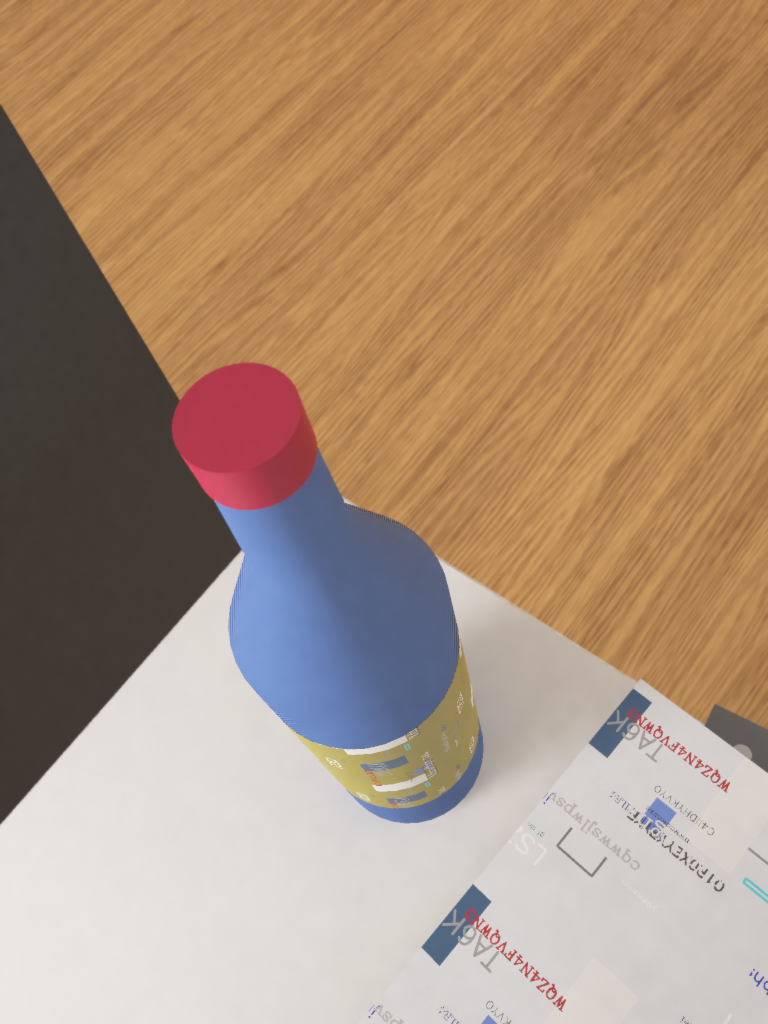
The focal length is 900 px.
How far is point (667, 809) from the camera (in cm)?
41.7
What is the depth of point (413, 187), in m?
1.86
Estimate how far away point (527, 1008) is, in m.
0.39
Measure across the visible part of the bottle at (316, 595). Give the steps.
Real size ≈ 7.1 cm
Opposite edges: (229, 620), (439, 562)
Size in the image = √((439 − 229)² + (620 − 562)²) = 218 px
